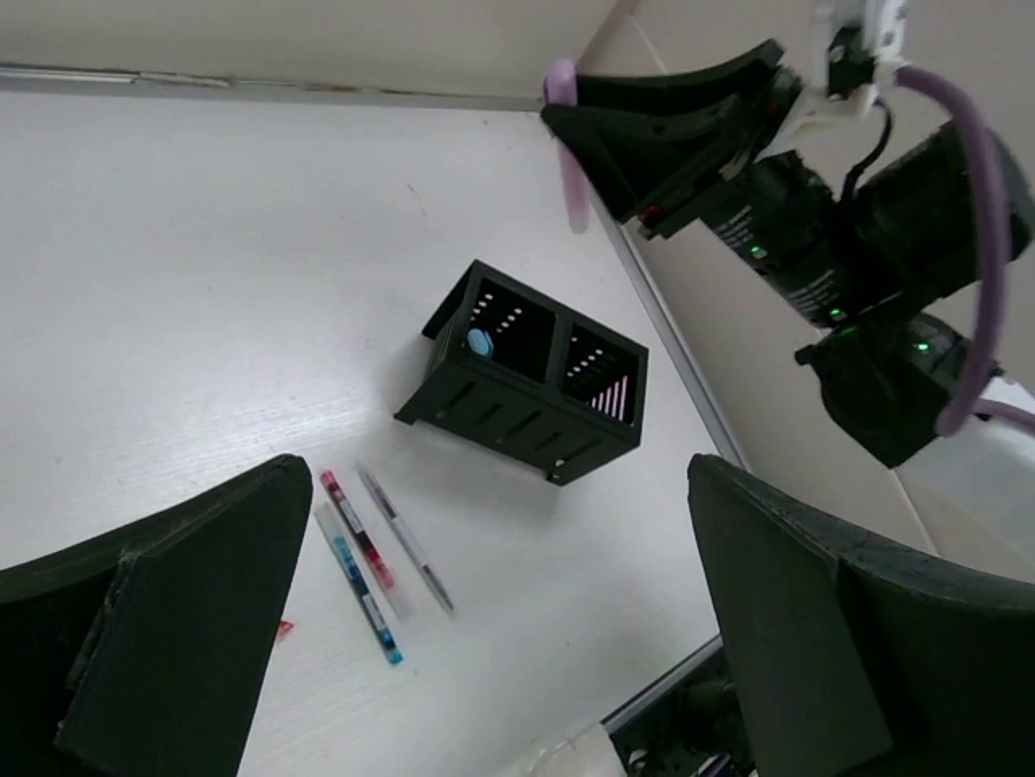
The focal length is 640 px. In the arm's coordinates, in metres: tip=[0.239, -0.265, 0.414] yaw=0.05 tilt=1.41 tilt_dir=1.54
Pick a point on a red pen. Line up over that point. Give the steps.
Red pen: pixel (379, 567)
Where the gripper would land: (254, 651)
Error right in the picture ≈ 0.085 m
Error up in the picture ≈ 0.070 m
Picture right, in the arm's axes = (cos(yaw), sin(yaw)) = (cos(0.05), sin(0.05)) = (0.999, 0.050)
Picture up, in the arm's axes = (-sin(yaw), cos(yaw)) = (-0.050, 0.999)
Move = error right * picture right + error up * picture up = 0.085 * (0.999, 0.050) + 0.070 * (-0.050, 0.999) = (0.081, 0.074) m
New position = tip + move = (0.239, -0.265) + (0.081, 0.074) = (0.320, -0.191) m
Length of the move = sqrt(0.081^2 + 0.074^2) = 0.110 m
Already lined up (within 0.02 m)? 0.110 >= 0.02, so no
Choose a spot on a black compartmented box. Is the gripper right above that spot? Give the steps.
Black compartmented box: pixel (555, 392)
Where the gripper would land: (254, 651)
Error right in the picture ≈ 0.179 m
Error up in the picture ≈ 0.195 m
Picture right, in the arm's axes = (cos(yaw), sin(yaw)) = (cos(0.05), sin(0.05)) = (0.999, 0.050)
Picture up, in the arm's axes = (-sin(yaw), cos(yaw)) = (-0.050, 0.999)
Move = error right * picture right + error up * picture up = 0.179 * (0.999, 0.050) + 0.195 * (-0.050, 0.999) = (0.169, 0.204) m
New position = tip + move = (0.239, -0.265) + (0.169, 0.204) = (0.408, -0.061) m
Length of the move = sqrt(0.169^2 + 0.204^2) = 0.265 m
Lined up (within 0.02 m)? 0.265 >= 0.02, so no
